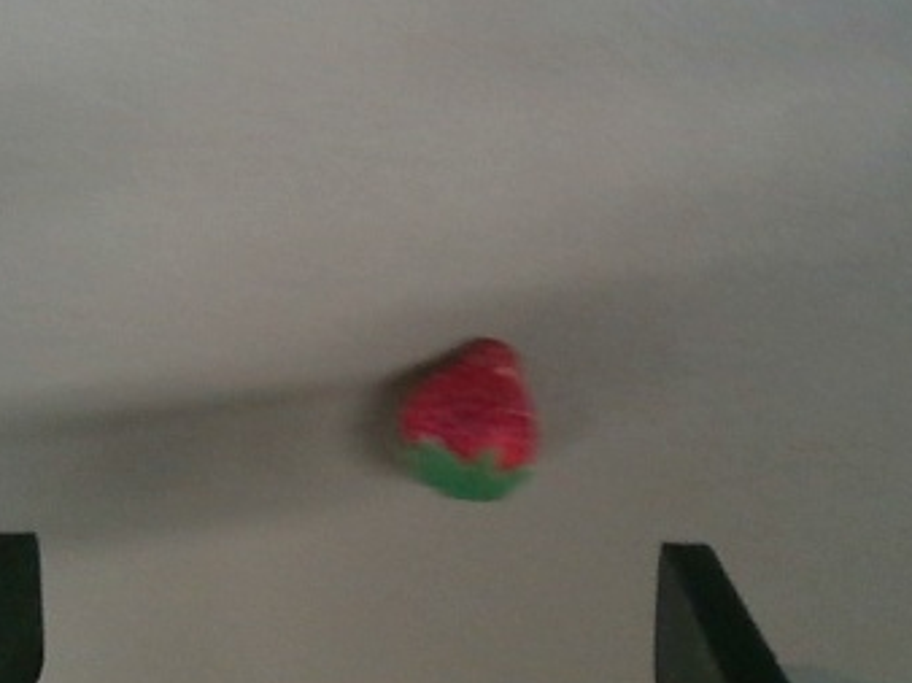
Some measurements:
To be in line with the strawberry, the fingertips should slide 0.9 in right.
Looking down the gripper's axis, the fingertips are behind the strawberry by 2.8 in.
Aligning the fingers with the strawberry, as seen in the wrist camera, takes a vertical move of 0.3 in up.
